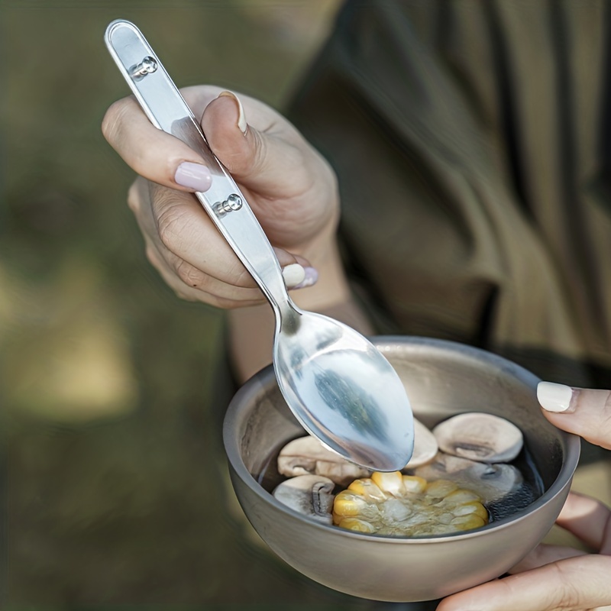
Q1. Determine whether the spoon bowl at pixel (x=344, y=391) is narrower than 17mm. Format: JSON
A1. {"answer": false}

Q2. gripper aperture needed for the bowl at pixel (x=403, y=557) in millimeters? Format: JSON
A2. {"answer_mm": 102}

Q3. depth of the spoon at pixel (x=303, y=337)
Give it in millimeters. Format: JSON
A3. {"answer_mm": 387}

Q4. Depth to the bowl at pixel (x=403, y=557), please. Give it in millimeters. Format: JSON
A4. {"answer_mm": 317}

